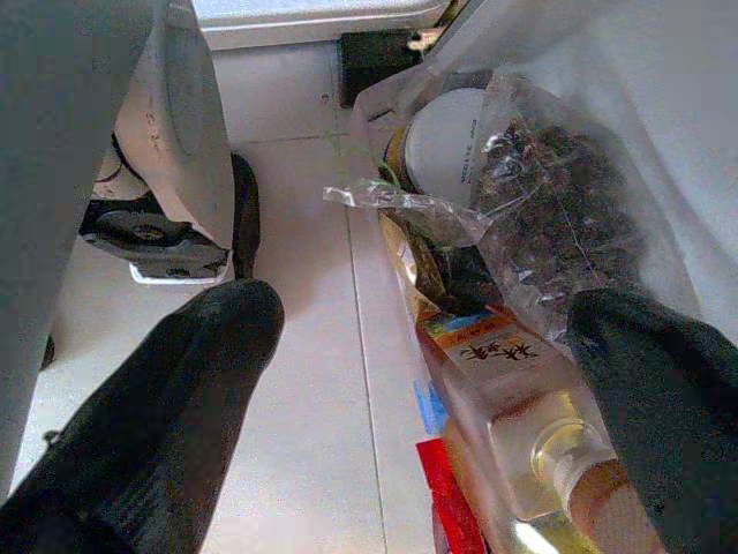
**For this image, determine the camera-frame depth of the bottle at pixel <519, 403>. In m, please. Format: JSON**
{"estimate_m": 0.225}

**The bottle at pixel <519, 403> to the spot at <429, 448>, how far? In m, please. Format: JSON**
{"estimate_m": 0.158}

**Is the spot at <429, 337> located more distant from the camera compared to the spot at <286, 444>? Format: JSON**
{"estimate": false}

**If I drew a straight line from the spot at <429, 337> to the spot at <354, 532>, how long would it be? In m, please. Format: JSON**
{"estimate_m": 0.424}

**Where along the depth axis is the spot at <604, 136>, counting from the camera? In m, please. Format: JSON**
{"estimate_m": 0.225}

